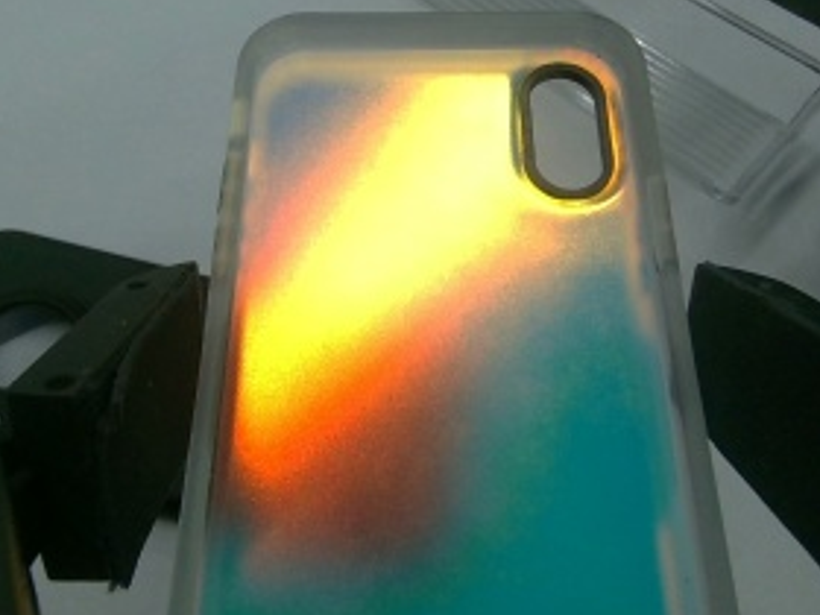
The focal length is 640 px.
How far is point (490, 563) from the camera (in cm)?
7.6
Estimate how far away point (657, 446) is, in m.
0.08
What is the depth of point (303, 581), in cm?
7.5
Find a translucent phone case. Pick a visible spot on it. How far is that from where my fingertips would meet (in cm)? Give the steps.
Where the fingertips would meet: pixel (434, 304), depth ~ 11.2 cm
Translucent phone case: pixel (446, 382), depth ~ 8.3 cm
Ahead = object depth - fingertip depth = 8.3 - 11.2 = -2.9 cm
Right of the fingertips ~ -0.1 cm
Down from the fingertips ~ 1.0 cm
Total distance = sqrt(ahead**2 + right**2 + down**2) = sqrt((-2.9)**2 + (-0.1)**2 + 1.0**2) = 3.1 cm
